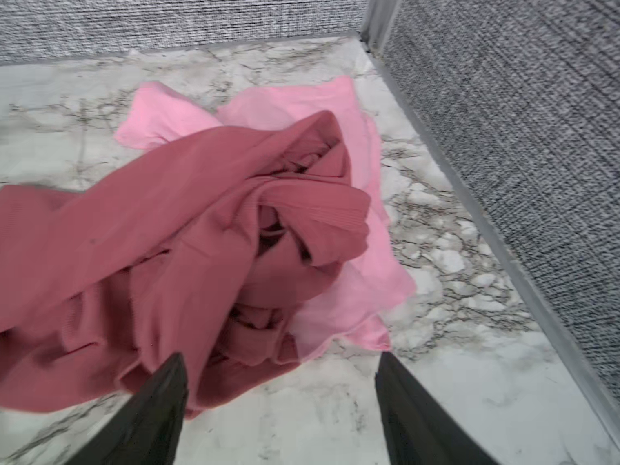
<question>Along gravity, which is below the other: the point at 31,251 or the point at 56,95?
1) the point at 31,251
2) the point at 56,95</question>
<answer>2</answer>
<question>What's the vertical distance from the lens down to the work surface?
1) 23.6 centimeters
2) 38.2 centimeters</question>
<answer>1</answer>
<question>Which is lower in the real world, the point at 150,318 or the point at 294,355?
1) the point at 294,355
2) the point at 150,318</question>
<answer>1</answer>
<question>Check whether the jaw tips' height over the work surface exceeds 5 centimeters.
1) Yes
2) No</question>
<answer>1</answer>
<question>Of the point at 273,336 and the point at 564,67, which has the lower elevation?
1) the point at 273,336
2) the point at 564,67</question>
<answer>1</answer>
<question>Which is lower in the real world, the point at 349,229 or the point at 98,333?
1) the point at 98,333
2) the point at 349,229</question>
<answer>1</answer>
